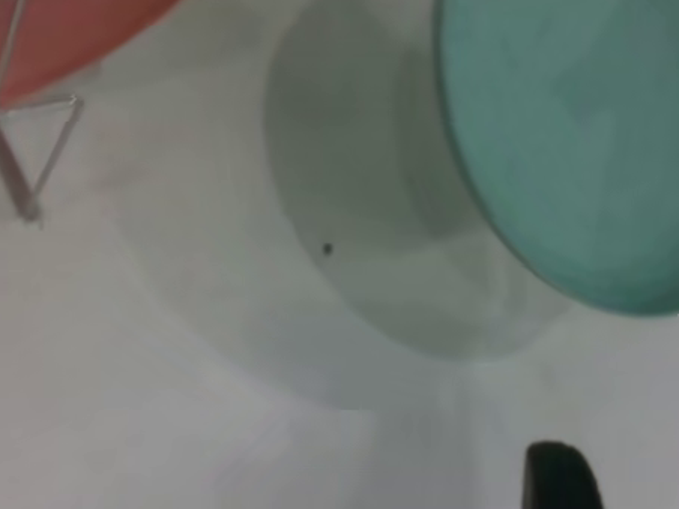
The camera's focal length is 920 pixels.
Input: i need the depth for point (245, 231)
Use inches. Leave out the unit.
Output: 15.5
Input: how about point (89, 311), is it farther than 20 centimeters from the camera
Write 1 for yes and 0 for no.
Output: 1
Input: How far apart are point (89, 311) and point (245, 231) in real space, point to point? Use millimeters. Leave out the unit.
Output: 76
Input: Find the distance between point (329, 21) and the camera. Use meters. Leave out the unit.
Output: 0.452
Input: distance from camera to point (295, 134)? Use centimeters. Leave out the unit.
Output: 42.1
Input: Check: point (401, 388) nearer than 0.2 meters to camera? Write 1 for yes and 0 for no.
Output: 0
